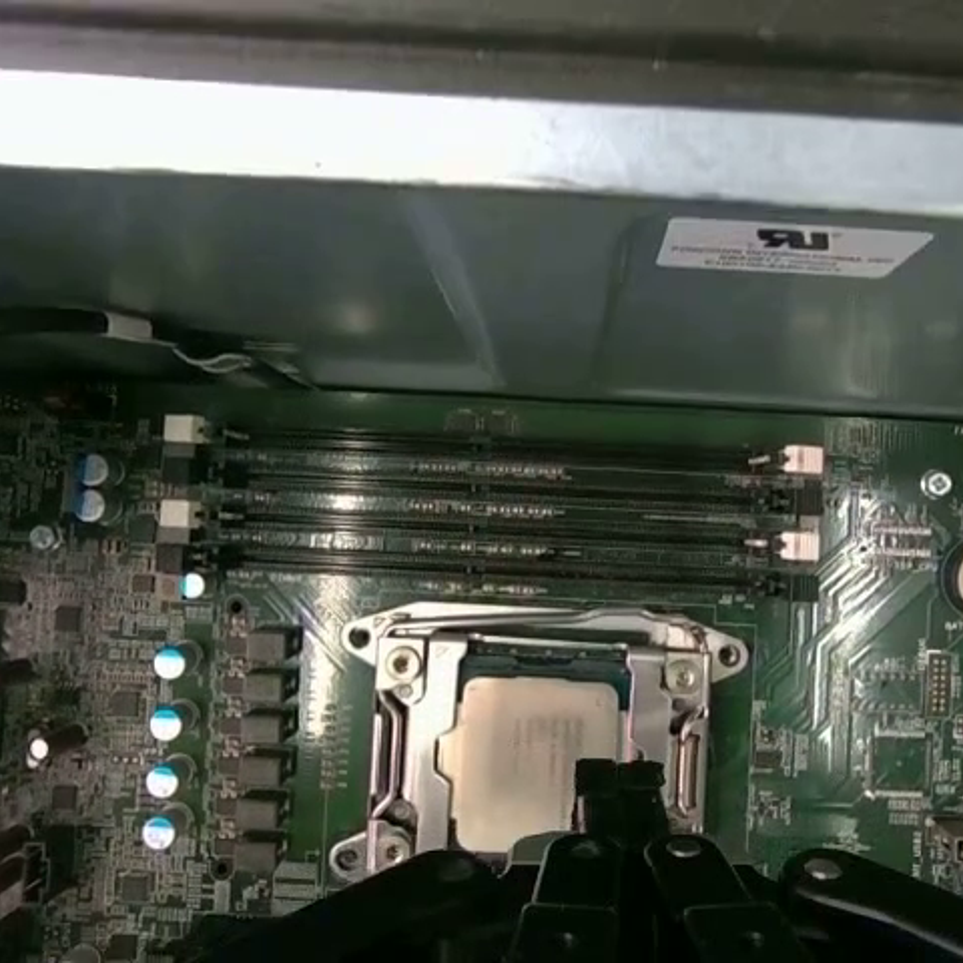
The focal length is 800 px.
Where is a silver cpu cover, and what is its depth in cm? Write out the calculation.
Location: (494, 693)
Opposite edges: (374, 740), (705, 753)
Size in pixels = sqrt((705 - 374)^2 + (753 - 740)^2) = 331 px
Real size ≈ 8.2 cm
Distance from the camera = focal length * real size / size in pixels = 800 * 8.2 / 331 = 19.8 cm
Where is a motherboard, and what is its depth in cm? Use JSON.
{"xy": [207, 596], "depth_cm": 20.1}
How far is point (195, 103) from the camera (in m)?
0.056
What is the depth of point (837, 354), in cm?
14.8
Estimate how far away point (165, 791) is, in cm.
19.1
